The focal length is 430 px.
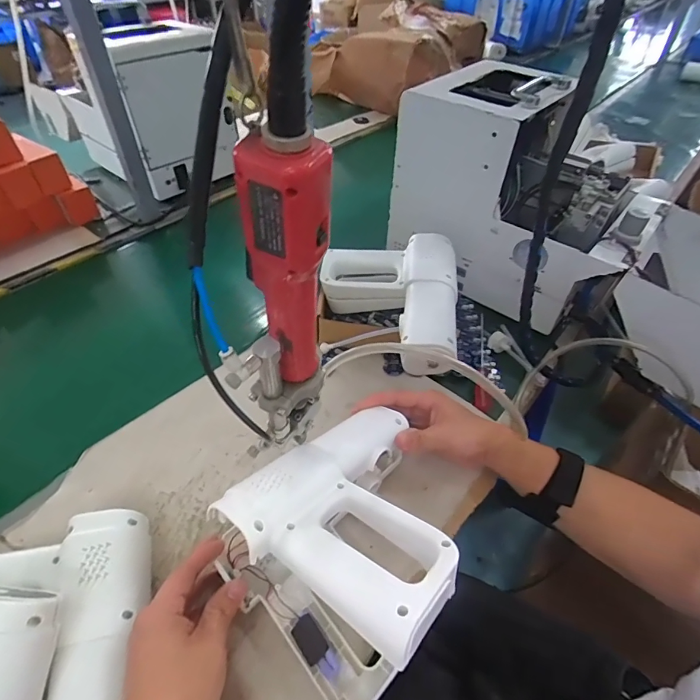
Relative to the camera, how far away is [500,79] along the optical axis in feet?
2.202

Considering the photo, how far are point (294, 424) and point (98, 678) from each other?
227mm

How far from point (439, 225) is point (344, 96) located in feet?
3.193

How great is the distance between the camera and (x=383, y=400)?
18.66 inches

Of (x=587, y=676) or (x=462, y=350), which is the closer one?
(x=587, y=676)

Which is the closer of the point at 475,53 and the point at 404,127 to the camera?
the point at 404,127

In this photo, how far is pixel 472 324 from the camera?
0.650 meters

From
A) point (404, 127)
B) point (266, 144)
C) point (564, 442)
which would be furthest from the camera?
point (564, 442)

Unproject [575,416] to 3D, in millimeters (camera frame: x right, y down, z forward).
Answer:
(733, 216, 1405)

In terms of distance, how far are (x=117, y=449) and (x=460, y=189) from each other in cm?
55.4

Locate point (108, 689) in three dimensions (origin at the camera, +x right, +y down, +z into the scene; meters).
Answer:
(-0.173, 0.244, 0.311)

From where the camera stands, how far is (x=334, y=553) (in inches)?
11.91

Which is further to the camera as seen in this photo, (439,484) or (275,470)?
(439,484)

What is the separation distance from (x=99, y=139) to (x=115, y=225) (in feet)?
0.749

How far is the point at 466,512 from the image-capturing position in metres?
0.467

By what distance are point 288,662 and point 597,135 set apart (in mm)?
1465

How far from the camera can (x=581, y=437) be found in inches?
55.32

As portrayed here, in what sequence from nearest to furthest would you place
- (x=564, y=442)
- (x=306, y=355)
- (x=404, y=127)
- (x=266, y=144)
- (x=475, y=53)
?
1. (x=266, y=144)
2. (x=306, y=355)
3. (x=404, y=127)
4. (x=564, y=442)
5. (x=475, y=53)

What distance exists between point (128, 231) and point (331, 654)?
80.3 centimetres

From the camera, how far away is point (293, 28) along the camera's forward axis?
15.2 cm

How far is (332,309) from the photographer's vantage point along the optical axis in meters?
0.628

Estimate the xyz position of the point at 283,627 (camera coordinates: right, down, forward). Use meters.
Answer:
(-0.055, 0.233, 0.364)

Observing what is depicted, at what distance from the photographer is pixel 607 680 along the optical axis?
443 millimetres
